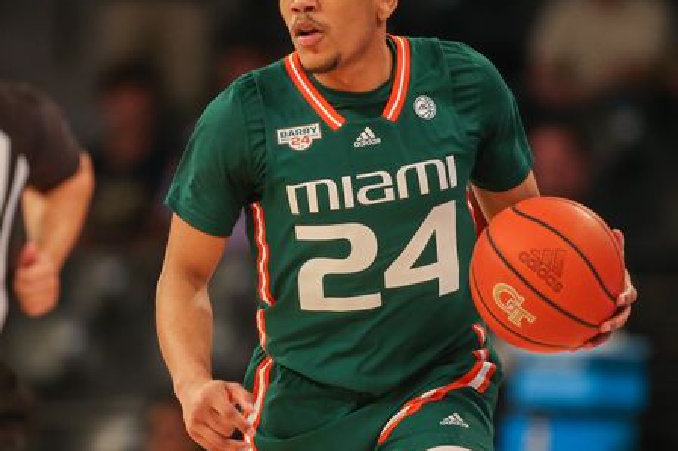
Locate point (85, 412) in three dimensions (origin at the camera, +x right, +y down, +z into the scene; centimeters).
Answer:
(-139, 102, 2133)

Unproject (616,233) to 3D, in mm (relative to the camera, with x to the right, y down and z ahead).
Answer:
(725, 22, 10200)

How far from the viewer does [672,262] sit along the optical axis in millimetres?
20995

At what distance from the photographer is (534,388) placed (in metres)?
17.8

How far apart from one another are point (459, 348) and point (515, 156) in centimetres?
57

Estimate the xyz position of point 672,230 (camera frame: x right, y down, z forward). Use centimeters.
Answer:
(187, 3, 2193)

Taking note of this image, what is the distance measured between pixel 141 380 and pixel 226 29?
5.29m

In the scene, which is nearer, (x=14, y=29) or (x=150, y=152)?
(x=150, y=152)

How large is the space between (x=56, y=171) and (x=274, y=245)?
2.41 metres

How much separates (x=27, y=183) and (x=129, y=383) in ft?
32.8

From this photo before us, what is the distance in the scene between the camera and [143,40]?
25.1 metres

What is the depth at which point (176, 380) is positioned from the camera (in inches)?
372

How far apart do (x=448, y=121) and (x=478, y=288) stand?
45 centimetres

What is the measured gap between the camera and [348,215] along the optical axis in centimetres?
977

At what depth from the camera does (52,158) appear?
1219cm

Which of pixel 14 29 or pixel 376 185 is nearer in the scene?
pixel 376 185

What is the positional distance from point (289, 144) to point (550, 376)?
26.7ft

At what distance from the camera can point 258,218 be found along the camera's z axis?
32.9ft

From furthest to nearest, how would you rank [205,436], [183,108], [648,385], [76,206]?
[183,108] > [648,385] > [76,206] > [205,436]

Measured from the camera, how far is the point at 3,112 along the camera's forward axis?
1199 cm

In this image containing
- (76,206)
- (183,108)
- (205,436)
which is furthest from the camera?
(183,108)

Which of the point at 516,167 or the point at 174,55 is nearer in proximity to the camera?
the point at 516,167

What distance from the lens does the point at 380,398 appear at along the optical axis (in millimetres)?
9904
